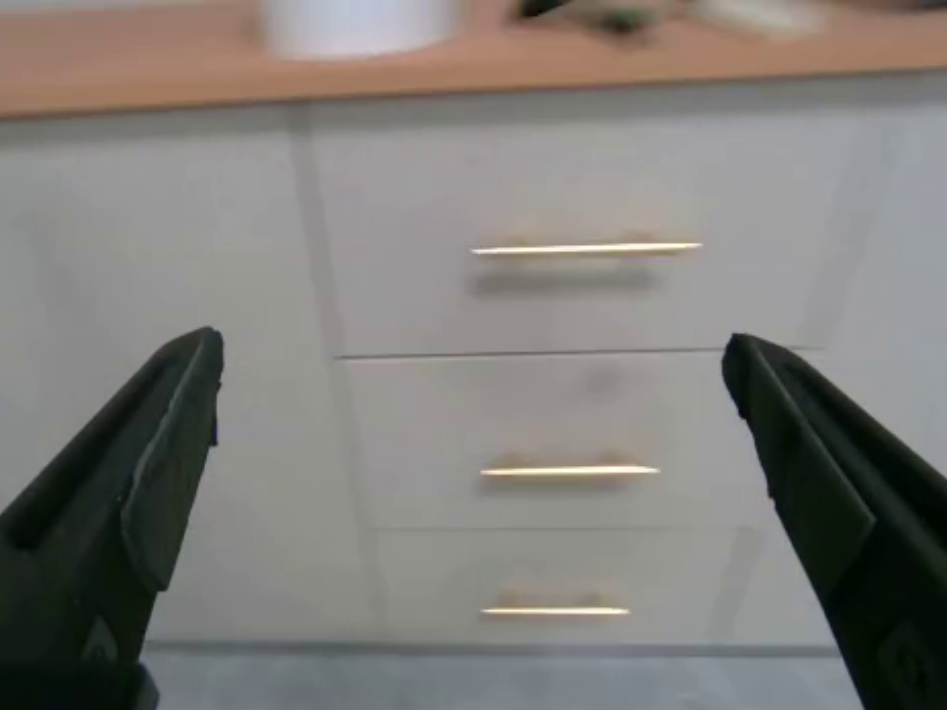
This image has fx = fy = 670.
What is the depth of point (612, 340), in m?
0.596
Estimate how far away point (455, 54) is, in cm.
47.4
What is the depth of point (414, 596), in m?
0.829
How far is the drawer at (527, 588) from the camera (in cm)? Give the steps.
Real span ≈ 41.2 cm
Edges: (385, 589), (721, 587)
Span in pixels = sqrt((721 - 385)^2 + (589 - 587)^2) = 336 px
Depth = focal length * real span / span in pixels = 670 * 41.2 / 336 = 82.2 cm
